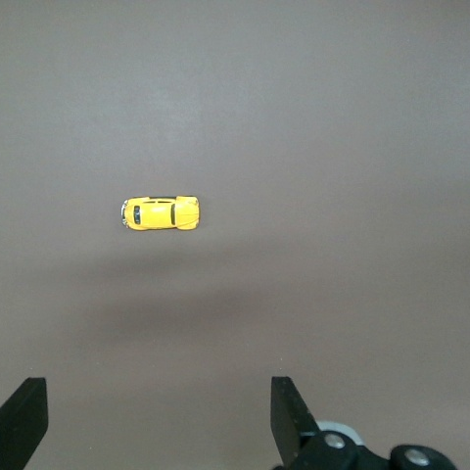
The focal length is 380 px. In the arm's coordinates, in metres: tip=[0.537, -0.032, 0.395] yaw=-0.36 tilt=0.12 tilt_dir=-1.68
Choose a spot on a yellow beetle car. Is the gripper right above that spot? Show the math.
Yellow beetle car: pixel (156, 212)
Going straight down, the gripper lands at: (168, 228)
Offset right in the image ≈ -0.015 m
Offset up in the image ≈ 0.024 m
Image right, in the arm's axes = (cos(yaw), sin(yaw)) = (cos(-0.36), sin(-0.36)) = (0.936, -0.352)
Image up, in the arm's axes = (-sin(yaw), cos(yaw)) = (0.352, 0.936)
Move = offset right × image right + offset up × image up = -0.015 × (0.936, -0.352) + 0.024 × (0.352, 0.936) = (-0.006, 0.028) m
Target = tip + move = (0.537, -0.032) + (-0.006, 0.028) = (0.531, -0.004) m
Length of the move = √((-0.006)² + 0.028²) = 0.029 m
Lined up (within 0.02 m)? 0.029 ≥ 0.02, so no
